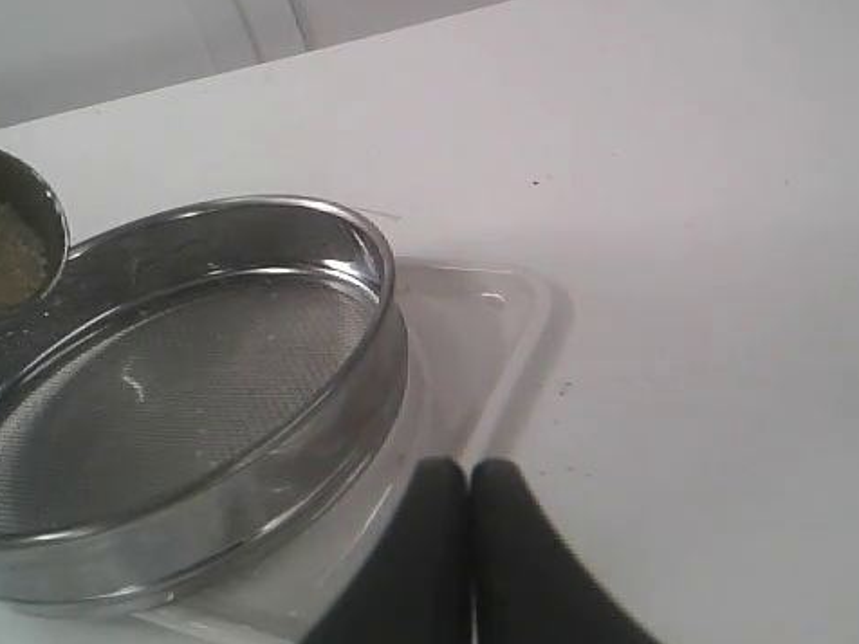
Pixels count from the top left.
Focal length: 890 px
teleop check: sideways distance from claw to the sieve @ column 203, row 385? Tell me briefly.
Answer:
11.1 centimeters left.
What advance is still needed to bring the fingertips level with the white tray @ column 475, row 322? Answer in a sentence.
Answer:
It's 27.7 centimeters.
From the fingertips, how far forward (along the gripper axis) is the sieve @ column 203, row 385? Tell me briefly.
Answer:
Roughly 26.6 centimeters.
Tell me whether the white tray @ column 475, row 322 sits left of the fingers.
Answer:
No
